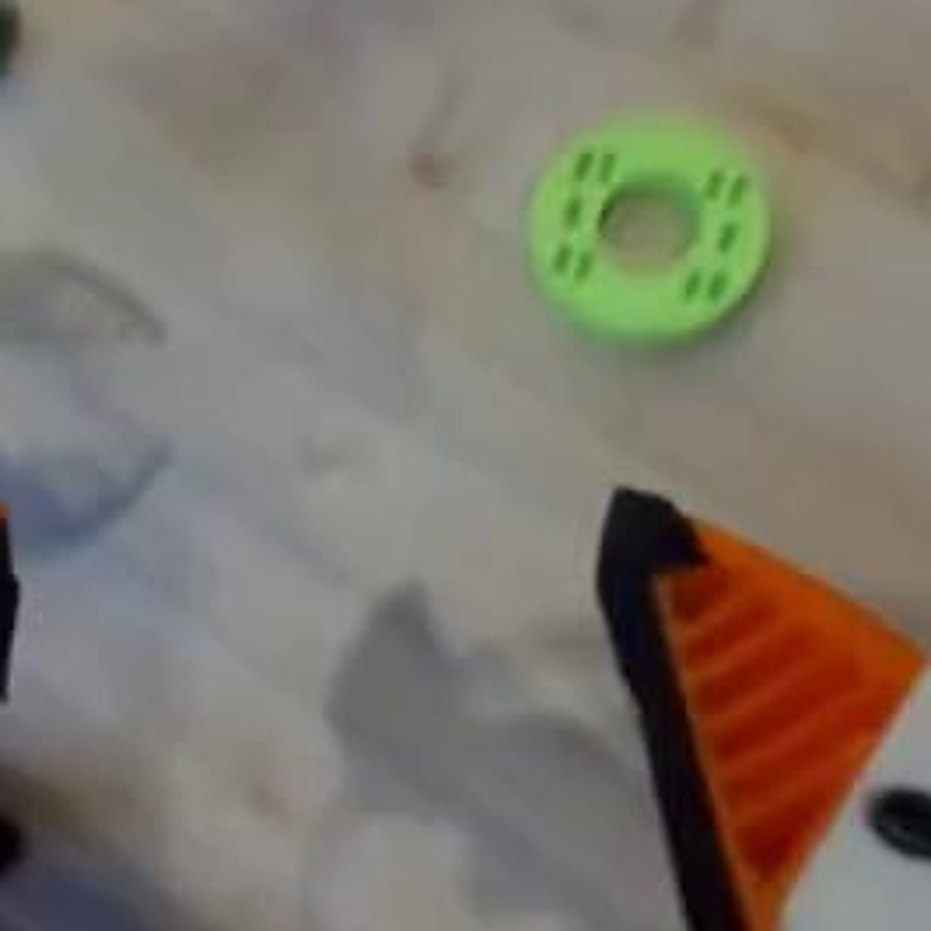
What's the actual width across the green disc?
1) 13.8 centimetres 2) 8.6 centimetres
2)

